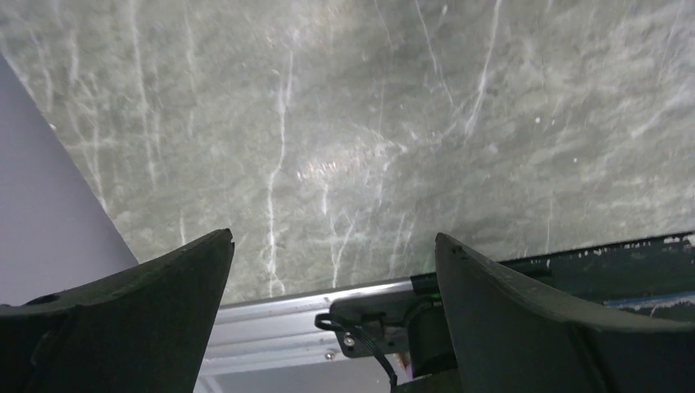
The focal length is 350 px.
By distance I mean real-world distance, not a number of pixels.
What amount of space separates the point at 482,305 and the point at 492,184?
0.626 ft

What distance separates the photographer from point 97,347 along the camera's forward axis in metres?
0.070

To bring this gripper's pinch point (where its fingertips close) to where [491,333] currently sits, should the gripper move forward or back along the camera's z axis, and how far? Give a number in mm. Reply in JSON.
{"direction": "back", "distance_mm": 58}

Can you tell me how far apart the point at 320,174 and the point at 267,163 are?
0.135 feet

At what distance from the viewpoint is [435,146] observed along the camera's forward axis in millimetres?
258

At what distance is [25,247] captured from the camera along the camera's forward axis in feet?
0.864

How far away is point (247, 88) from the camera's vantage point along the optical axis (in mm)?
248

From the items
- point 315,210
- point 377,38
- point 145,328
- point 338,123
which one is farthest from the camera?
point 315,210

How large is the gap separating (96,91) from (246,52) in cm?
11.8

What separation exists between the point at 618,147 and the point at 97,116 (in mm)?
383

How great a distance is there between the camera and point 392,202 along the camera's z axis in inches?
11.09

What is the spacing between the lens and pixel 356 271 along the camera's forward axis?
315 mm

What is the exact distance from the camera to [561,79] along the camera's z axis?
0.231m

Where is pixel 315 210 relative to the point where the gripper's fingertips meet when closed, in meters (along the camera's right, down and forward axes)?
(-0.019, -0.008, 0.140)

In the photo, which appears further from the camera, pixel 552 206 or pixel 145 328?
pixel 552 206

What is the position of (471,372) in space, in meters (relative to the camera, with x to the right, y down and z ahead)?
(0.037, 0.052, 0.105)

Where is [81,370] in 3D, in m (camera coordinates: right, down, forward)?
(-0.050, 0.033, 0.066)

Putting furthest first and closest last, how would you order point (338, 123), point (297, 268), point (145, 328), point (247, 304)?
point (247, 304)
point (297, 268)
point (338, 123)
point (145, 328)

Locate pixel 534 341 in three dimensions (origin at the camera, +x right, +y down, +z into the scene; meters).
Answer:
(0.038, 0.029, 0.070)

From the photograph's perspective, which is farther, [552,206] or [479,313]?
[552,206]

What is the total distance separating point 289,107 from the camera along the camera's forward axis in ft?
0.827

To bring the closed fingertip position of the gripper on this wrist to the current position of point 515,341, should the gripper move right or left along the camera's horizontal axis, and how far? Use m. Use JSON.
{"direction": "right", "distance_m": 0.044}

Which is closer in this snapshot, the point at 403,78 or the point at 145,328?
the point at 145,328

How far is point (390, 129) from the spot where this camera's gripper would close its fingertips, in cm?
13.0

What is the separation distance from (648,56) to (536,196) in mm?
111

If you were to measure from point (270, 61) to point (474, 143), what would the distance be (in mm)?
154

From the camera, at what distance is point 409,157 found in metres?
0.263
